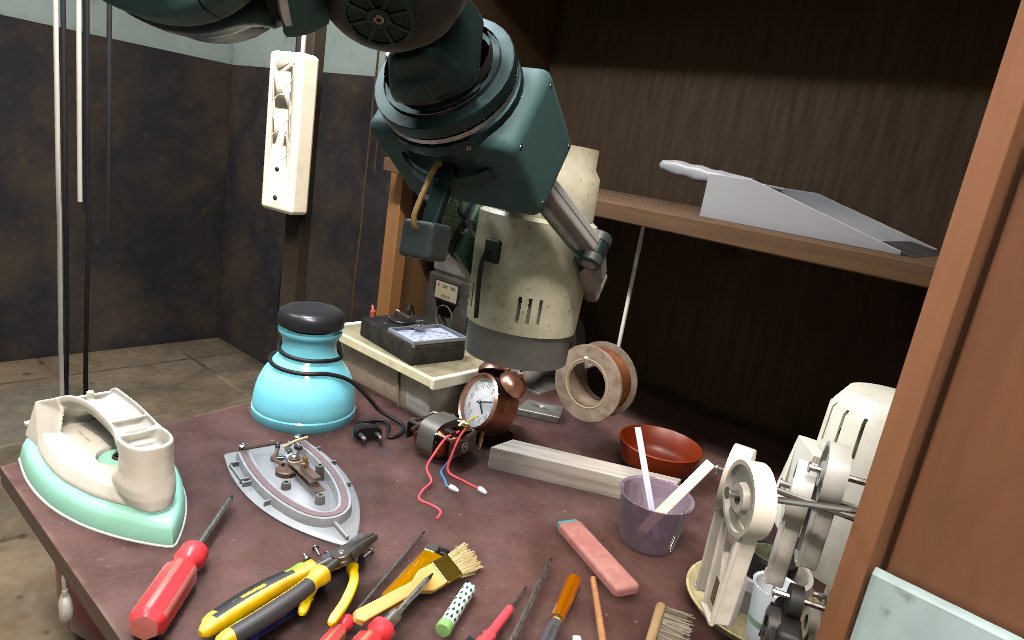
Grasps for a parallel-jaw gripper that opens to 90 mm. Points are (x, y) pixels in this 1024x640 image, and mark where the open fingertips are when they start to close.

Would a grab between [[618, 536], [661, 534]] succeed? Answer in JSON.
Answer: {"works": false, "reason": "slips"}

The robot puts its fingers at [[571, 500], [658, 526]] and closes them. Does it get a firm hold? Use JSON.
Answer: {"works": false, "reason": "slips"}

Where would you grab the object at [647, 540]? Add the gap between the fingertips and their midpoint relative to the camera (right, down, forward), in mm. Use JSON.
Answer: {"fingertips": [[603, 521], [693, 549]], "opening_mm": 88, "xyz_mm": [131, 208, 630]}

